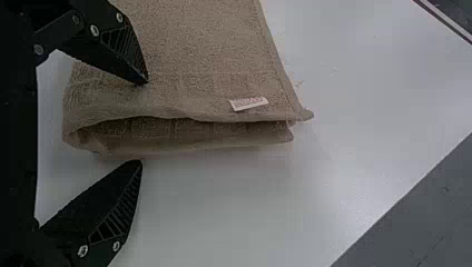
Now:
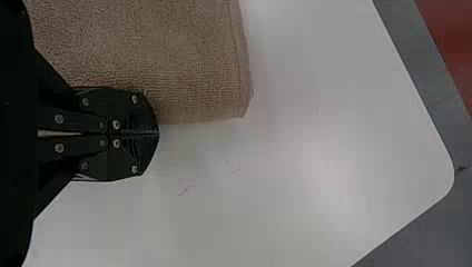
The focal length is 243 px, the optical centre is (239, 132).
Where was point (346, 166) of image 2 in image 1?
[416, 71]
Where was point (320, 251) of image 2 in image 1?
[427, 131]
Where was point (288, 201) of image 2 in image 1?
[383, 93]
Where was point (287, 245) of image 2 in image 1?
[397, 124]
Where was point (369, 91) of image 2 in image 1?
[407, 26]
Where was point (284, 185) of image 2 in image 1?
[373, 82]
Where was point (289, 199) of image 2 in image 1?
[383, 92]
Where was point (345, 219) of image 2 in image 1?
[436, 108]
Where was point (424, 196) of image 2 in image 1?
out of view
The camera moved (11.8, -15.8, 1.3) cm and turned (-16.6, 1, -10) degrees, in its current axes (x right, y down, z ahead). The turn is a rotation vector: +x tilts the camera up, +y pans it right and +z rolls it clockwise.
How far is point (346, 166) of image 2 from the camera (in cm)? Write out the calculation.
In image 1: (416, 71)
Lens distortion: small
Without the rotation = (416, 71) rotated by (16.6, -1, 10) degrees = (443, 26)
Disparity in y = 26 - 166 = -140 px
Pixels from centre = 26 - 132 = -106 px
Depth = (focal length * move down - pixels from centre * move ahead) / disparity = (243 * (-15.8) - (-106) * 1.3) / (-140) = (-3839.4 - (-137.8)) / (-140) = -3701.6 / (-140) = 26.4 cm
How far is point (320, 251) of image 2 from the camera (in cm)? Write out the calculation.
In image 1: (427, 131)
Lens distortion: small
Without the rotation = (427, 131) rotated by (16.6, -1, 10) degrees = (428, 93)
Disparity in y = 93 - 251 = -158 px
Pixels from centre = 93 - 132 = -39 px
Depth = (focal length * move down - pixels from centre * move ahead) / disparity = (243 * (-15.8) - (-39) * 1.3) / (-158) = (-3839.4 - (-50.7)) / (-158) = -3788.7 / (-158) = 24.0 cm
